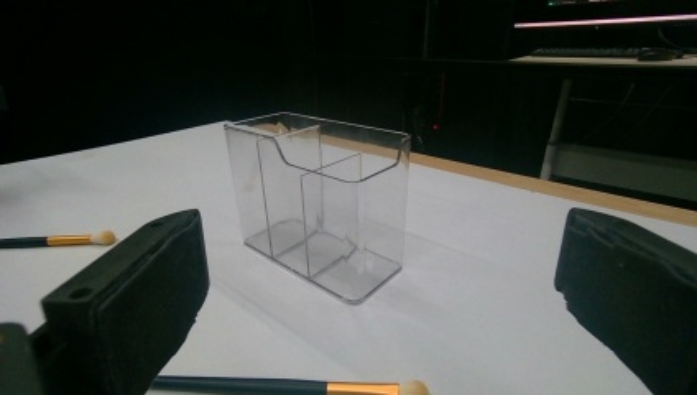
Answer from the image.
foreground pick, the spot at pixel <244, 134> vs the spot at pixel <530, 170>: spot at pixel <244, 134>
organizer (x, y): <321, 204>
